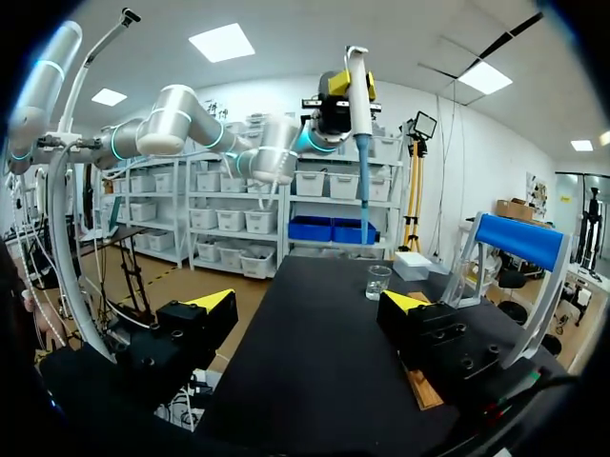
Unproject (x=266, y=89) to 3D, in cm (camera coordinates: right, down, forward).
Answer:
(-58.2, -182.1, 226.5)

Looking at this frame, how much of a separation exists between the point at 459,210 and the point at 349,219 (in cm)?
172.0

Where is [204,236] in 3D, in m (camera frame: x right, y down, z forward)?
(-1.395, 0.190, 2.424)

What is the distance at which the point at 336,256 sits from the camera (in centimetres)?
227.1

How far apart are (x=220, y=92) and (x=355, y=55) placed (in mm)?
3034

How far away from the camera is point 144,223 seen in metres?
2.133

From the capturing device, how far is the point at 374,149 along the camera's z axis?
1.838 m

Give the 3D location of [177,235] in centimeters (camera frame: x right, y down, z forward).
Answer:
(-161.4, 16.4, 209.2)

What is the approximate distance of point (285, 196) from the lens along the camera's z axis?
1939 mm

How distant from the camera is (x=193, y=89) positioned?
7.599 ft

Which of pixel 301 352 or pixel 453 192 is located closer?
pixel 301 352

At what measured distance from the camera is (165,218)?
256.3 centimetres

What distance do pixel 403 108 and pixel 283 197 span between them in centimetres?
201.0

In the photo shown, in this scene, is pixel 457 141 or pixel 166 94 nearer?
pixel 166 94

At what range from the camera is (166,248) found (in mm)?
2350

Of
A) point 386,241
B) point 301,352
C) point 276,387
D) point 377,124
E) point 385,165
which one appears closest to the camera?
point 276,387

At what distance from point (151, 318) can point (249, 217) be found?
1.395 meters

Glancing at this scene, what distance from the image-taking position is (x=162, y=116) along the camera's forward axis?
0.334 m

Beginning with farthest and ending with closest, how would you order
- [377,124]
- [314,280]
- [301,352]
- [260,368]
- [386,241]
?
[377,124] → [386,241] → [314,280] → [301,352] → [260,368]

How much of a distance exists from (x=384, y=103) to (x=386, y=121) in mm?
272

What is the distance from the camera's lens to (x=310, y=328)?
1.255 ft

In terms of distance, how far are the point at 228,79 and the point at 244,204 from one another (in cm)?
190.8

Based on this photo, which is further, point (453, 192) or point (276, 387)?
point (453, 192)
